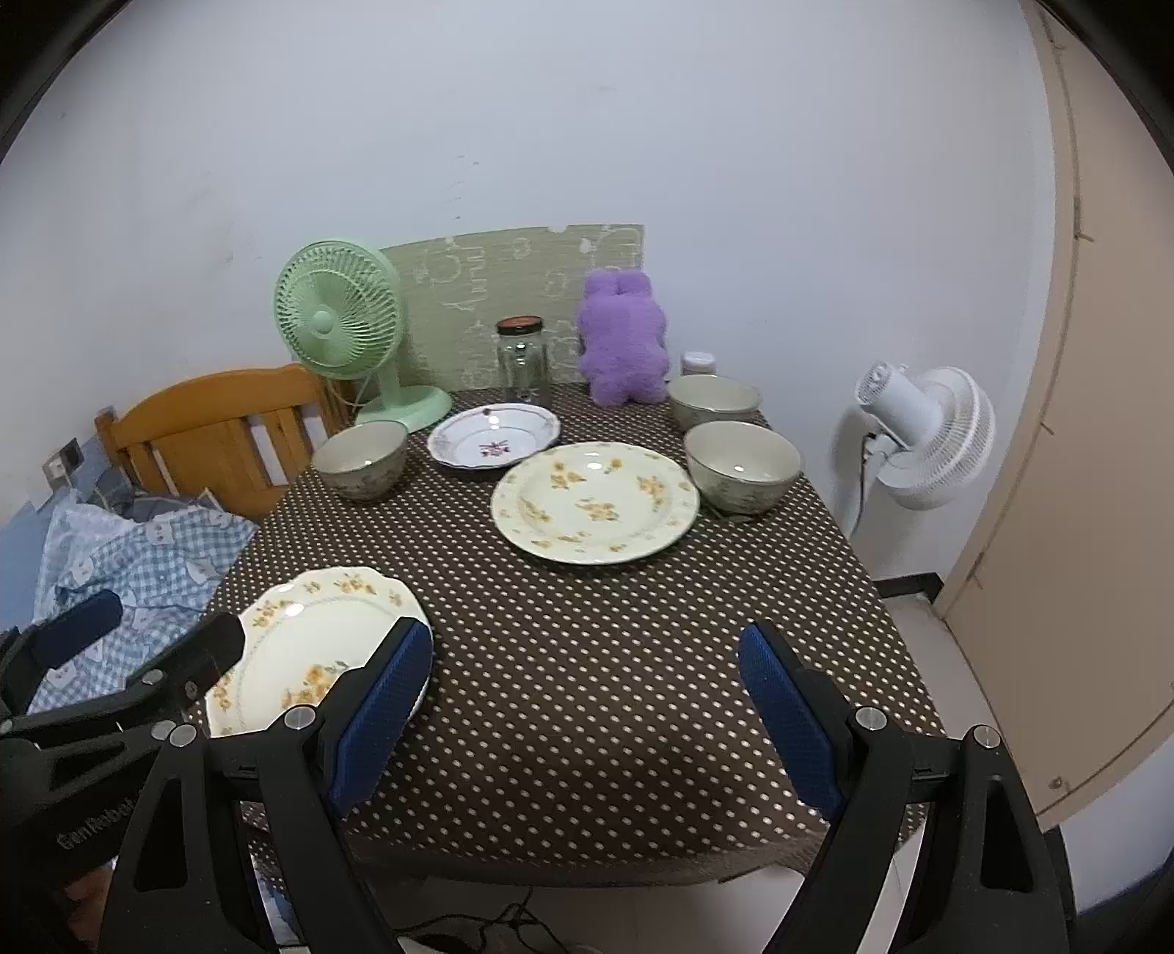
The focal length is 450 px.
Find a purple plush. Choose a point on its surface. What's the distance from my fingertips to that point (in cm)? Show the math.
Where the fingertips would meet: pixel (586, 626), depth ≈ 12.9 cm
Purple plush: pixel (621, 323), depth ≈ 63.6 cm
Ahead = object depth - fingertip depth = 63.6 - 12.9 = 50.7 cm
Right of the fingertips ≈ 5.8 cm
Down from the fingertips ≈ -30.3 cm
Total distance = sqrt(ahead^2 + right^2 + down^2) = sqrt(50.7^2 + 5.8^2 + (-30.3)^2) = 59.3 cm
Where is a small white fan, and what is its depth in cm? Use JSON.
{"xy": [935, 445], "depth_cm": 58.8}
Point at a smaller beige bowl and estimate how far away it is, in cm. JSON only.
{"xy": [365, 445], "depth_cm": 53.1}
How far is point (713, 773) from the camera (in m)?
0.248
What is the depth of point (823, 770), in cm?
6.4
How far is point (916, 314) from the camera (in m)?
0.672
